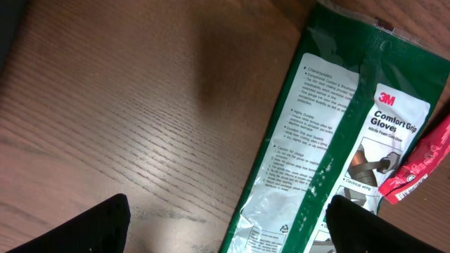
Question: Estimate the left/right move needed to align the gripper with the red crinkled plastic snack packet. Roughly is fine.
Answer: That's 182 mm right.

Question: How far forward along the tool axis does the red crinkled plastic snack packet sit relative to the gripper's fingertips? Roughly is fine.
Answer: About 101 mm along the axis.

